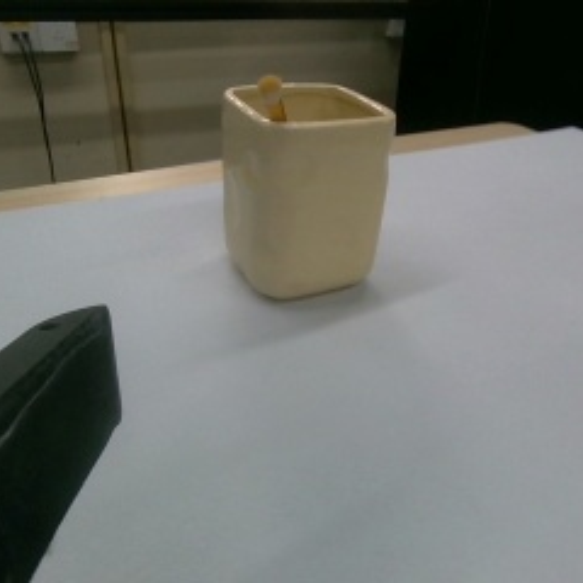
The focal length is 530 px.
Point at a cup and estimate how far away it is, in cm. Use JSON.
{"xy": [304, 163], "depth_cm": 27.0}
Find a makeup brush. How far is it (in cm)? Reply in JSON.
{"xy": [268, 83], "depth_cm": 24.2}
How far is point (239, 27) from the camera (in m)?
1.48
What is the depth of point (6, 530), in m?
0.06
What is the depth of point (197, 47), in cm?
144.9
